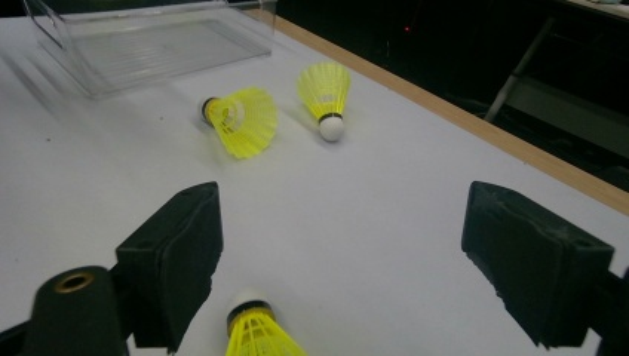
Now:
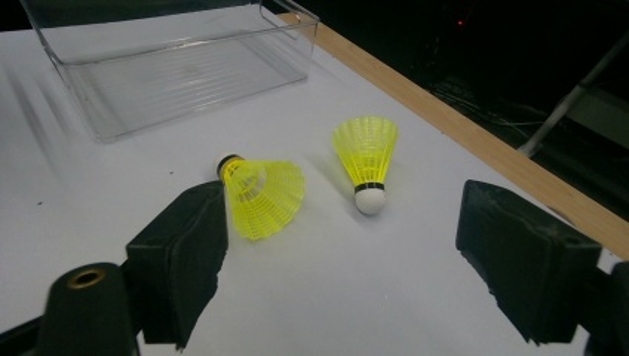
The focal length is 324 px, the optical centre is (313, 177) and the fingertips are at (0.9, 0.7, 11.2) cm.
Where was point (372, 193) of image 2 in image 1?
[332, 121]
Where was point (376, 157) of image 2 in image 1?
[333, 94]
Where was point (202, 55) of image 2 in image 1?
[177, 35]
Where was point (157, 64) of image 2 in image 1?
[137, 39]
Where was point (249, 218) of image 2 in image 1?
[234, 145]
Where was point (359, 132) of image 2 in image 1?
[318, 75]
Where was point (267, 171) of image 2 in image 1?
[245, 106]
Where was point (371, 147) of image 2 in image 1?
[328, 86]
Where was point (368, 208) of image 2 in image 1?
[331, 134]
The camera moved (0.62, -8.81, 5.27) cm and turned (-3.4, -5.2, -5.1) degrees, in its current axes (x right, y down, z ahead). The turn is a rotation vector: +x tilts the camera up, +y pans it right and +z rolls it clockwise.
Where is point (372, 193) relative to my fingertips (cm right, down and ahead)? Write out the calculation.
Same point in image 1: (332, 121)
Lens distortion: small
Corrected for the turn = (332, 121) rotated by (3.4, 5.2, 5.1) degrees = (368, 104)
Parallax in y = 104 − 193 = -89 px
Pixels from centre = 104 − 177 = -73 px
Depth = (focal length × move down − pixels from centre × move ahead) ÷ parallax = (324 × (-8.81) − (-73) × 5.27) ÷ (-89) = (-2854.44 − (-384.71)) ÷ (-89) = -2469.73 ÷ (-89) = 27.7 cm
Right of the camera = (x − centre x) × depth ÷ focal length = (372 − 313) × 27.7 ÷ 324 = 5.0 cm
Down from the camera = (y − centre y) × depth ÷ focal length = (193 − 177) × 27.7 ÷ 324 = 1.4 cm
From the fingertips = (right, down, depth) − fingertips = (5.0, 1.4, 27.7) − (0.9, 0.7, 11.2) = (4.1, 0.7, 16.5) cm
If I closed now, would that point be between the fingertips? no
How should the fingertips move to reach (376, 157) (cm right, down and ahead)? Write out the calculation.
Same point in image 1: (333, 94)
Lens distortion: small
Corrected for the turn = (333, 94) rotated by (3.4, 5.2, 5.1) degrees = (372, 76)
Parallax in y = 76 − 157 = -81 px
Pixels from centre = 76 − 177 = -101 px
Depth = (focal length × move down − pixels from centre × move ahead) ÷ parallax = (324 × (-8.81) − (-101) × 5.27) ÷ (-81) = (-2854.44 − (-532.27)) ÷ (-81) = -2322.17 ÷ (-81) = 28.7 cm
Right of the camera = (x − centre x) × depth ÷ focal length = (376 − 313) × 28.7 ÷ 324 = 5.6 cm
Down from the camera = (y − centre y) × depth ÷ focal length = (157 − 177) × 28.7 ÷ 324 = -1.8 cm
From the fingertips = (right, down, depth) − fingertips = (5.6, -1.8, 28.7) − (0.9, 0.7, 11.2) = (4.7, -2.5, 17.5) cm
If I closed now, would that point be between the fingertips? no
